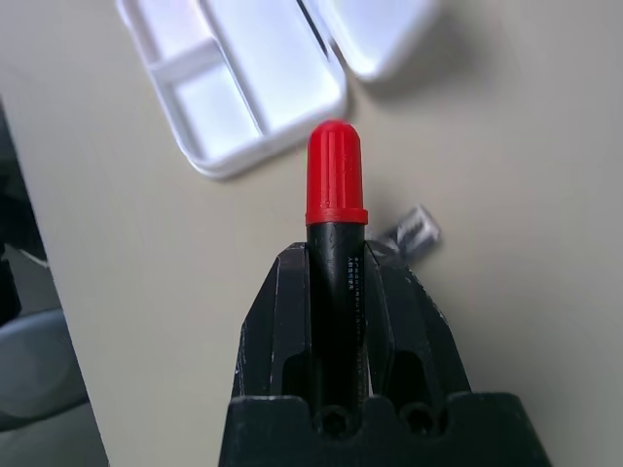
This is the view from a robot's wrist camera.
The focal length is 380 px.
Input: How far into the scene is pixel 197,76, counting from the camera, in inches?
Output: 7.8 inches.
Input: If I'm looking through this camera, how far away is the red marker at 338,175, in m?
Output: 0.117 meters.
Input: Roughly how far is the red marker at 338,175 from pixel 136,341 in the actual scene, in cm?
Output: 13.1 centimeters.
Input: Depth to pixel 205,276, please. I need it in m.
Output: 0.184 meters.
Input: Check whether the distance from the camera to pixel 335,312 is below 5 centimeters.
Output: Nope.
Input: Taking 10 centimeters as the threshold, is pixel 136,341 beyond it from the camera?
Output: Yep.
